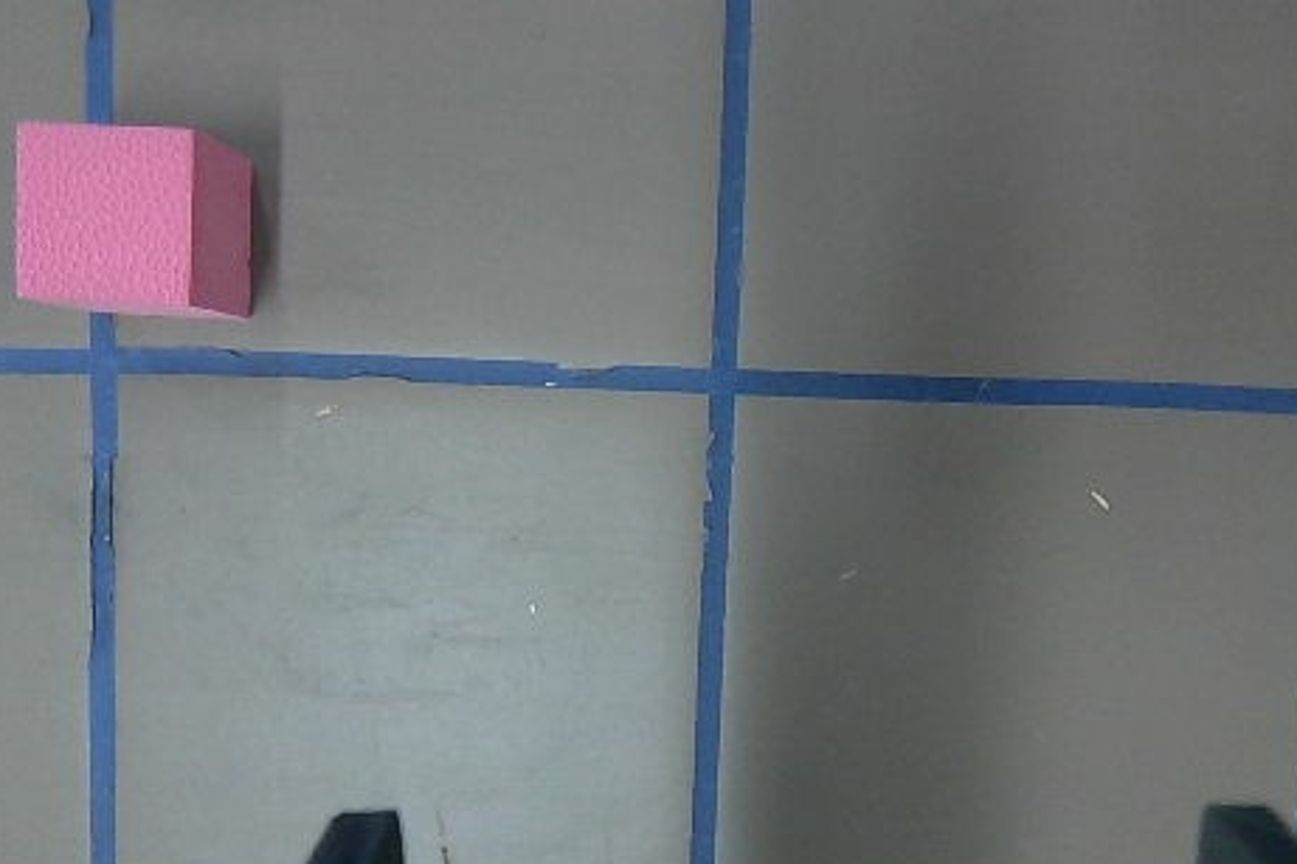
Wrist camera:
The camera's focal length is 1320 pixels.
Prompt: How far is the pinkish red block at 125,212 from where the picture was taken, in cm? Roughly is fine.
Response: 44

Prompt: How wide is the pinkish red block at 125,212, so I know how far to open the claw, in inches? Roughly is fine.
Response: 3

